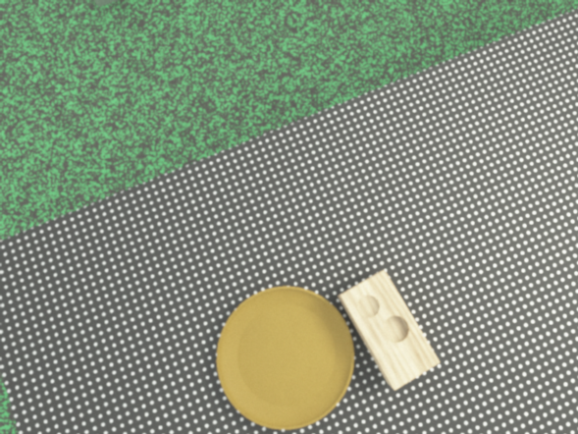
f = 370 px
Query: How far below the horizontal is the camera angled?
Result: 77°.
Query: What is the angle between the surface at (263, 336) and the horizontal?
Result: 0°.
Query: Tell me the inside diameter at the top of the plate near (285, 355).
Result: 19.3cm.
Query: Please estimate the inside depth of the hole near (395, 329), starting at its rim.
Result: 1.3cm.
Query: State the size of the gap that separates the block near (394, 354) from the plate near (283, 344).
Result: 1.0cm.
